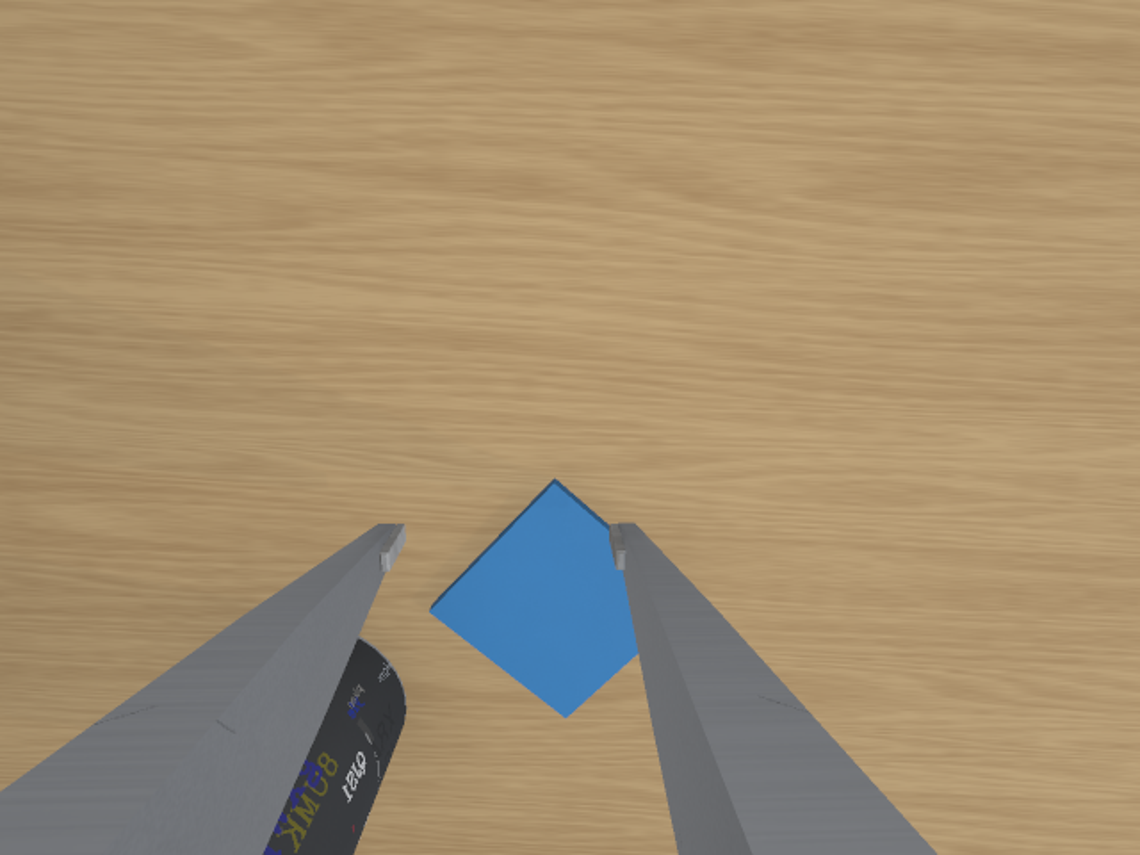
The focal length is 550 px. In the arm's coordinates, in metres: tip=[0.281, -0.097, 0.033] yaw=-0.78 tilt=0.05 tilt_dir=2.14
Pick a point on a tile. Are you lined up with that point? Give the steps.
Tile: pixel (547, 601)
Spot straight below the gripper: (515, 505)
Gap right in the picture ≈ 0.009 m
Gap up in the picture ≈ -0.026 m
Picture right, in the arm's axes = (cos(yaw), sin(yaw)) = (cos(-0.78), sin(-0.78)) = (0.711, -0.703)
Picture up, in the arm's axes = (-sin(yaw), cos(yaw)) = (0.703, 0.711)
Move = gap right · picture right + gap up · picture up = 0.009 · (0.711, -0.703) + (-0.026) · (0.703, 0.711) = (-0.012, -0.025) m
Goal = tip + move = (0.281, -0.097) + (-0.012, -0.025) = (0.269, -0.122) m
Length of the move = √((-0.012)² + (-0.025)²) = 0.028 m
Lined up (within 0.02 m)? 0.028 ≥ 0.02, so no
